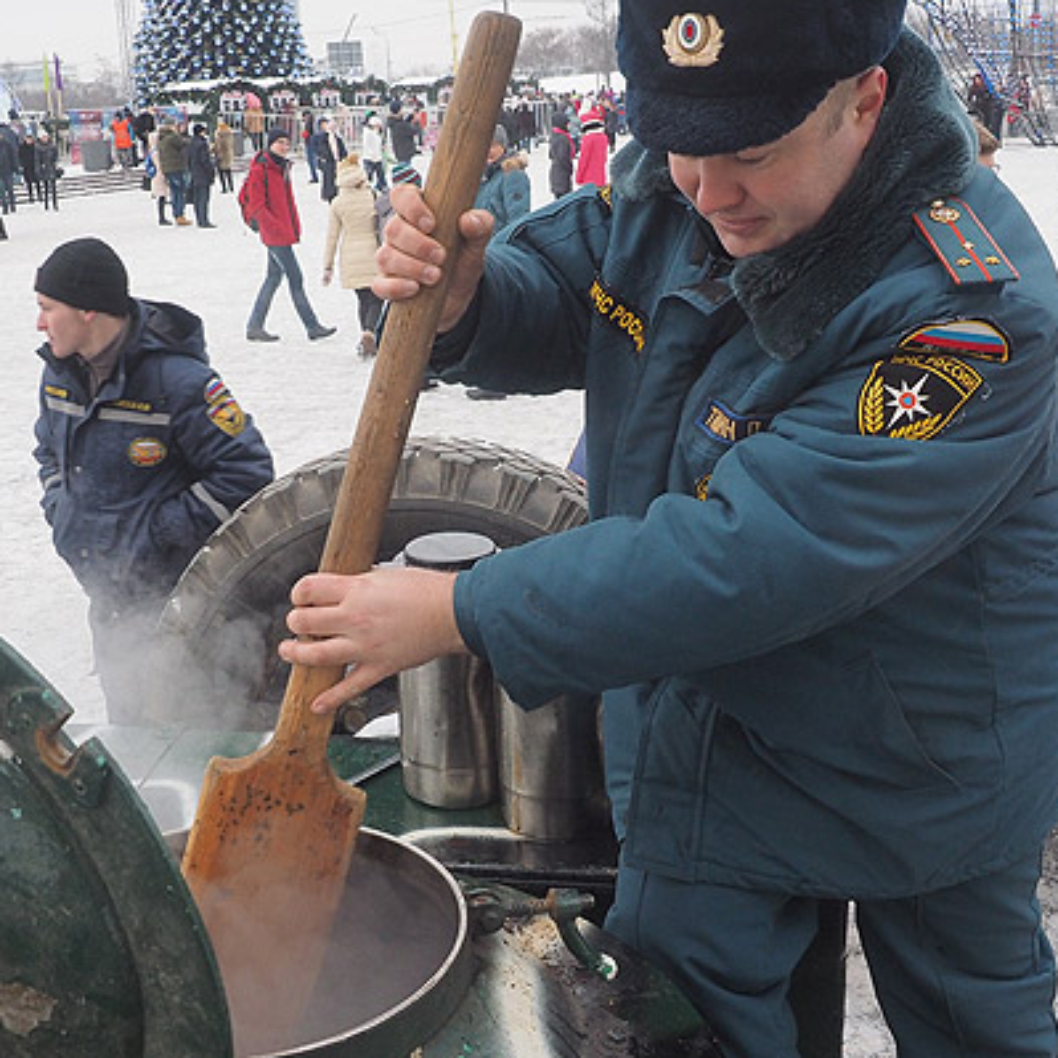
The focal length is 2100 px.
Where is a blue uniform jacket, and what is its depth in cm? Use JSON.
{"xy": [804, 515], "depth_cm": 196.4}
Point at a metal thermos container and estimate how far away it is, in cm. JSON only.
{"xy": [446, 701], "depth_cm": 262.0}
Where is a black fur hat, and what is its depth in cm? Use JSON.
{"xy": [754, 27], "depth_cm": 194.6}
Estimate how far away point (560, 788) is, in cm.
257.6
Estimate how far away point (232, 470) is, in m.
3.949
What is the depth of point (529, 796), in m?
2.581
